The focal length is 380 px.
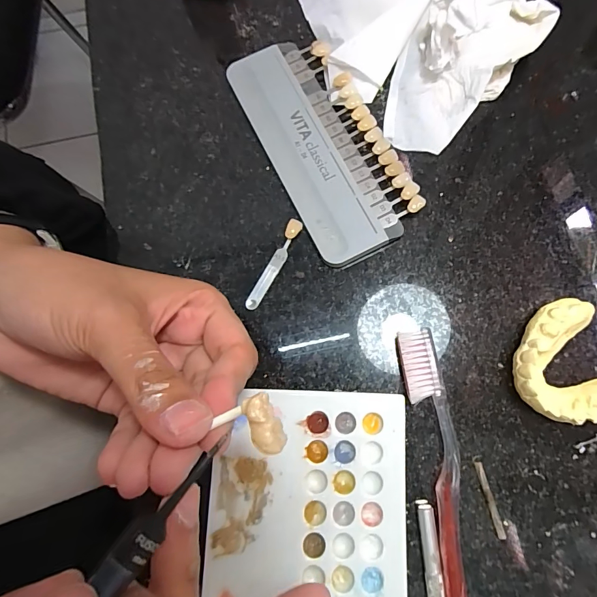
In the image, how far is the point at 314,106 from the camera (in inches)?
9.47

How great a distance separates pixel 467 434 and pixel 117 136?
270mm

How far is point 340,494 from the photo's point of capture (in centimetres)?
18.0

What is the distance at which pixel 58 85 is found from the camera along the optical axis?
1362 mm

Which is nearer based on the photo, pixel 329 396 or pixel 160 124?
pixel 329 396

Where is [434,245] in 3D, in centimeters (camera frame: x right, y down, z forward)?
(8.0, -3.1, 21.5)

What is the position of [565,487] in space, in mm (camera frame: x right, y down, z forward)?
(134, 95, 176)

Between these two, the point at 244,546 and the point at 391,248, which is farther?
the point at 391,248

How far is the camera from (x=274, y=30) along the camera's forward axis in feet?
0.866

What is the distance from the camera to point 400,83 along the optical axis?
23.7 cm

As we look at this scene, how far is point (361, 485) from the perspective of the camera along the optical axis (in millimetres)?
180

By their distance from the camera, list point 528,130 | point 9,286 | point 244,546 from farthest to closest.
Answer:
point 528,130
point 244,546
point 9,286

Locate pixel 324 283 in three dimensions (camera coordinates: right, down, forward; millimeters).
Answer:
(16, -8, 217)

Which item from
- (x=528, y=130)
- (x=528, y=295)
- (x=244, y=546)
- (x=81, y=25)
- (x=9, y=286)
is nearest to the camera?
(x=9, y=286)

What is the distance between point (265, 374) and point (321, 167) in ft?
0.407

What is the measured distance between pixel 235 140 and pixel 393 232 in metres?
0.115

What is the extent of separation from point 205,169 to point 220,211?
0.030m

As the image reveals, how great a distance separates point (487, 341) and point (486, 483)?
0.235ft

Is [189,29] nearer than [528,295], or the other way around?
[528,295]

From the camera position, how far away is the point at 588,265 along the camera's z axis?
20.0 cm

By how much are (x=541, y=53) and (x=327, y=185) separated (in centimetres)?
16.9

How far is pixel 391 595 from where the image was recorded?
16.7 cm

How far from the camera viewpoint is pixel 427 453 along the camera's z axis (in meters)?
0.189
